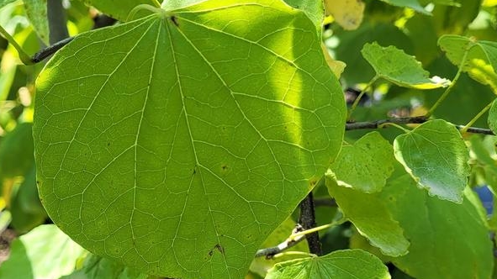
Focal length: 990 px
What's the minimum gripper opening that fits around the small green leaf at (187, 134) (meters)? 0.087
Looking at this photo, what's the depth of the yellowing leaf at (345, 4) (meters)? 0.409
